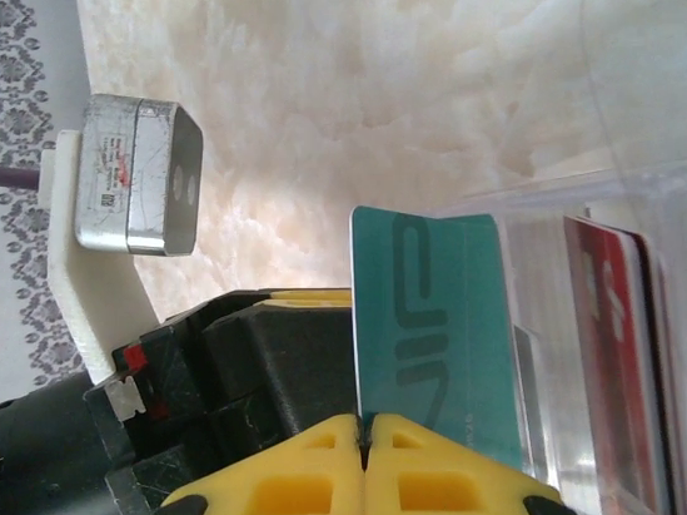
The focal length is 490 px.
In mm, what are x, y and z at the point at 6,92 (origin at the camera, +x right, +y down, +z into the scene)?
(-394, -194, 587)

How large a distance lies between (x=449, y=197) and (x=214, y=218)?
224 mm

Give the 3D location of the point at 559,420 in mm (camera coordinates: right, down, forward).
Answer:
(75, 56, 167)

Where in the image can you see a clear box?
(665, 201)

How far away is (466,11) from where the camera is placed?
169 millimetres

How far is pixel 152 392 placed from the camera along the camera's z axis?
0.398 ft

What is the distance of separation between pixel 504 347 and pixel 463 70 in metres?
0.108

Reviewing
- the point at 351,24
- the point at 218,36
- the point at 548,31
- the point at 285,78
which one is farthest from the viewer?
the point at 218,36

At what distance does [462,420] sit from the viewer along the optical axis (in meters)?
0.105

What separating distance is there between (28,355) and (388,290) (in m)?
0.688

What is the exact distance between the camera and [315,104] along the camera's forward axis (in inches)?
9.69

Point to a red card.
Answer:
(615,364)

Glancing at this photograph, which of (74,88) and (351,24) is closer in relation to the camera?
(351,24)

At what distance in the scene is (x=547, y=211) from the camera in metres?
0.158

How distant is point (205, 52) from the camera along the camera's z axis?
0.331 meters

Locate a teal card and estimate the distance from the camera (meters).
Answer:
(433, 326), 0.103 meters

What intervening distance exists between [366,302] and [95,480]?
0.091 m

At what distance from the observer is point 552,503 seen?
0.196ft

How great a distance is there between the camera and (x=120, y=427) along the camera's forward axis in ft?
0.373

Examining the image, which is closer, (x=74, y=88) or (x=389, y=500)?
(x=389, y=500)
